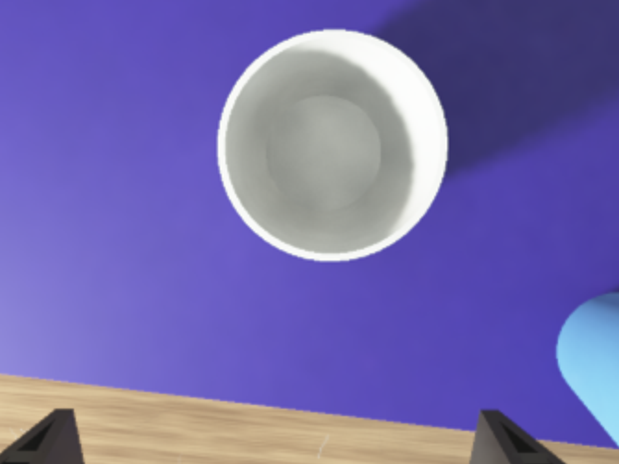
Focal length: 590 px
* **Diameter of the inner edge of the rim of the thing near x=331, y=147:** 7.9 centimeters
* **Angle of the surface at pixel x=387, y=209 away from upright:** 9 deg
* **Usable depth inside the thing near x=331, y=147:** 7.2 centimeters
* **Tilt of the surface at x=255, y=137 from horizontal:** 73 deg
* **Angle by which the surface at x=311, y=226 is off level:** 76 deg
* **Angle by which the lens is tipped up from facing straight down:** 6 deg
